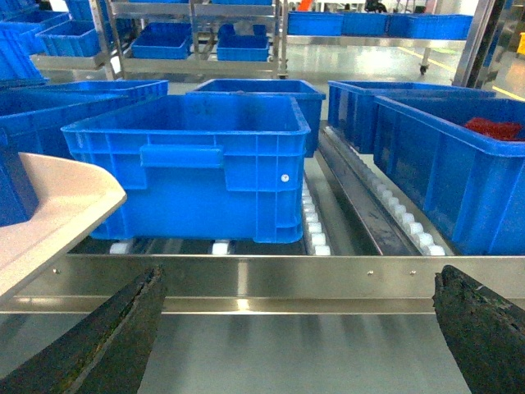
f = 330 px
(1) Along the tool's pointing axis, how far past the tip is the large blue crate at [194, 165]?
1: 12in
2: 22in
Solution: 1
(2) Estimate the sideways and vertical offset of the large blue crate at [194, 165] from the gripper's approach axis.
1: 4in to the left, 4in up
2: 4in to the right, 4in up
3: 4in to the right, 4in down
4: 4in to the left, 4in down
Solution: 4
